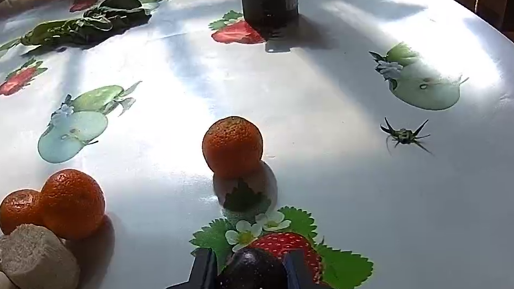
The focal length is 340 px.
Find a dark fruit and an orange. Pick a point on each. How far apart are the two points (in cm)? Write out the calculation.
Dark fruit: at (252, 285), depth ≈ 10.4 cm
Orange: at (231, 143), depth ≈ 16.4 cm
Difference in the image plane ≈ 5.1 cm
Depth difference = 16.4 - 10.4 = 6.0 cm
Total distance = sqrt(difference in the image plane^2 + depth difference^2) = sqrt(5.1^2 + 6.0^2) = 7.9 cm
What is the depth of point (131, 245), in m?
0.16
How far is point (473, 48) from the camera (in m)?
0.20
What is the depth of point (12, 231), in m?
0.14
